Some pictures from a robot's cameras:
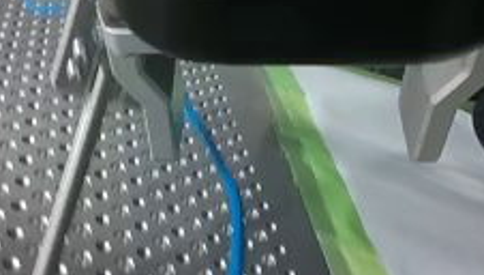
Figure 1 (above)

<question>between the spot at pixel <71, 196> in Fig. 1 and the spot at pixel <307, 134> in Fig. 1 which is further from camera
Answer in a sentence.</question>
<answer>Of the pair the spot at pixel <71, 196> in Fig. 1 and the spot at pixel <307, 134> in Fig. 1, the one farther out is the spot at pixel <307, 134> in Fig. 1.</answer>
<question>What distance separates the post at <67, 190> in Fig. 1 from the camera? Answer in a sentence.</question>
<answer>The post at <67, 190> in Fig. 1 sits 229 mm from the camera.</answer>
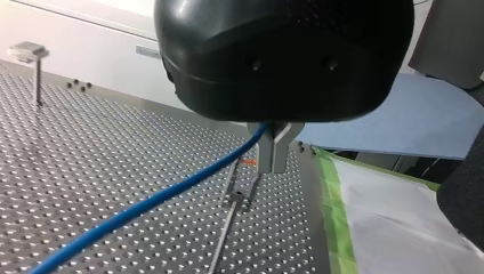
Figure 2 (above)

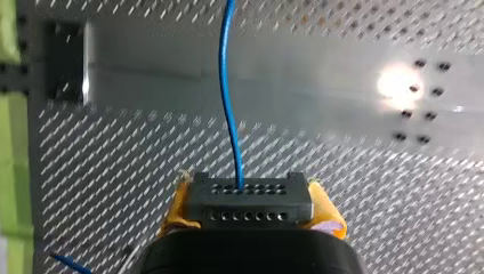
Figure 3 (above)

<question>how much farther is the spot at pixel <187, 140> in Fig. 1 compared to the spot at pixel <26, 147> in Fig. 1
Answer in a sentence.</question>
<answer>The distance from the camera to the spot at pixel <187, 140> in Fig. 1 exceeds that to the spot at pixel <26, 147> in Fig. 1 by 74 mm.</answer>
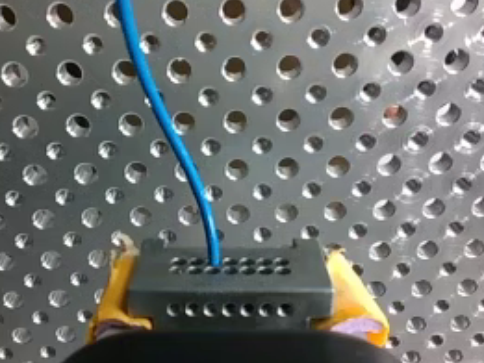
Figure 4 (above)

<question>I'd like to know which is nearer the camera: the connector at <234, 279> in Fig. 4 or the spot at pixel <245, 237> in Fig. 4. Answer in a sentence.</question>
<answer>Comparing how far the connector at <234, 279> in Fig. 4 and the spot at pixel <245, 237> in Fig. 4 are from the camera, the nearer is the connector at <234, 279> in Fig. 4.</answer>
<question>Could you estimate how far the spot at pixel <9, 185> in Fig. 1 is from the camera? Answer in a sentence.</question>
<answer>From the lens, the spot at pixel <9, 185> in Fig. 1 is about 324 mm away.</answer>
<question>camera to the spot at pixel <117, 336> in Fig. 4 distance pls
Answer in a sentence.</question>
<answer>From the lens, the spot at pixel <117, 336> in Fig. 4 is about 81 mm away.</answer>
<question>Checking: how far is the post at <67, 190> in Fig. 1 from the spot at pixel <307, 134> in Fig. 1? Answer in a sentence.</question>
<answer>From the post at <67, 190> in Fig. 1 to the spot at pixel <307, 134> in Fig. 1 it is 307 mm.</answer>
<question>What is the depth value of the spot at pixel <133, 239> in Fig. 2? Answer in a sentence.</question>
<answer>The spot at pixel <133, 239> in Fig. 2 has a depth from the camera of 422 mm.</answer>
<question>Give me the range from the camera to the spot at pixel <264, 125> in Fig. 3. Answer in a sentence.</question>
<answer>Measured from the camera, the spot at pixel <264, 125> in Fig. 3 is 453 mm away.</answer>
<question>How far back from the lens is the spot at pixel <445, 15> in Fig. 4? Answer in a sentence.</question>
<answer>The range from the camera to the spot at pixel <445, 15> in Fig. 4 is 201 mm.</answer>
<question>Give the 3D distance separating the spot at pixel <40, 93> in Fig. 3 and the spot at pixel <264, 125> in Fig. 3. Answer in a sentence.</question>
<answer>A string stretched from the spot at pixel <40, 93> in Fig. 3 to the spot at pixel <264, 125> in Fig. 3 would measure 301 mm.</answer>
